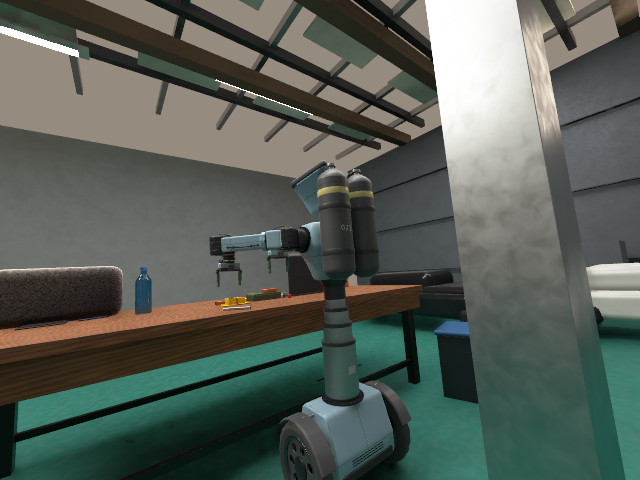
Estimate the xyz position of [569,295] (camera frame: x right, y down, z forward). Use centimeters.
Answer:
(57.8, 12.9, 62.6)

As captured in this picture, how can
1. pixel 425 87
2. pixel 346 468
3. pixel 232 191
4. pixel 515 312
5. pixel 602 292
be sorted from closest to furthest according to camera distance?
pixel 515 312 < pixel 346 468 < pixel 602 292 < pixel 425 87 < pixel 232 191

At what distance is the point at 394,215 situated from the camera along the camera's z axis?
8351mm

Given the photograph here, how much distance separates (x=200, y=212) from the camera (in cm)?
854.3

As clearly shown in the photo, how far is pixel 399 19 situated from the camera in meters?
4.441

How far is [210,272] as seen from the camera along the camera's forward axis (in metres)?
8.476

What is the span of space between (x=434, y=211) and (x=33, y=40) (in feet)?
27.319

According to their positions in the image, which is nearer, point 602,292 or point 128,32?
point 602,292

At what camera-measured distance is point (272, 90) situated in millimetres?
5333

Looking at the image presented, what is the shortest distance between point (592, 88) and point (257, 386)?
7.269 m

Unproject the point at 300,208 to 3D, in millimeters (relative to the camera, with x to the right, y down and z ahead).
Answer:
(-786, -1269, 10883)

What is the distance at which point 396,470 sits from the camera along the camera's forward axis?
1.275 meters

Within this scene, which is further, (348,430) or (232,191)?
(232,191)

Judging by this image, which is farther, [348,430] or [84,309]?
[84,309]

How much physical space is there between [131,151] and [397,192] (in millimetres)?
7806

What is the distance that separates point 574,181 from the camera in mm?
5076

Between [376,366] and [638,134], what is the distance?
585.9 cm

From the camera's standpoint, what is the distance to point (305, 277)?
219.3 cm

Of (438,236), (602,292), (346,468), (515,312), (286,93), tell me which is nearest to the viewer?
(515,312)

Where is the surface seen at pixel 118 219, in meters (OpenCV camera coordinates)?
(-5.409, -0.550, 7.252)

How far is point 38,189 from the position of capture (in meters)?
6.405

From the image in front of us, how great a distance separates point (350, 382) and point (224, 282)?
8177mm

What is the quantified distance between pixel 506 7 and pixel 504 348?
3.034 feet
